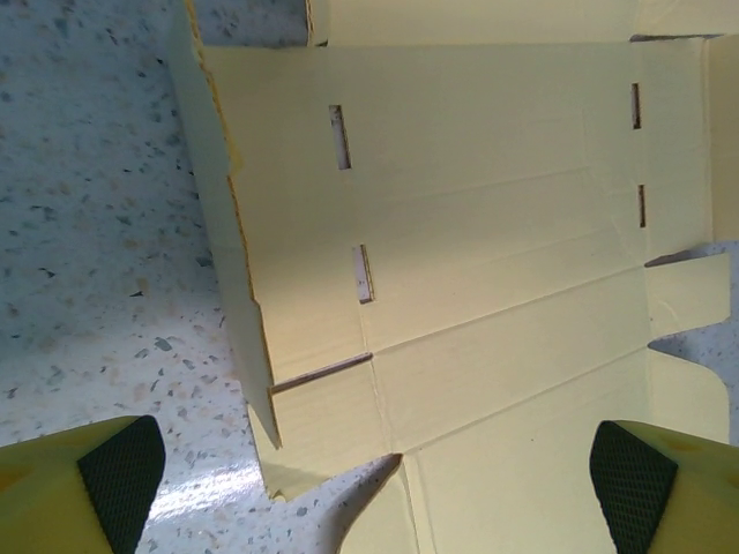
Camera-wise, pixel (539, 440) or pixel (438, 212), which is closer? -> pixel (438, 212)
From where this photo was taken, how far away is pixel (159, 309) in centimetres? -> 12.8 centimetres
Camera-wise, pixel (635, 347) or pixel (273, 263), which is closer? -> pixel (273, 263)
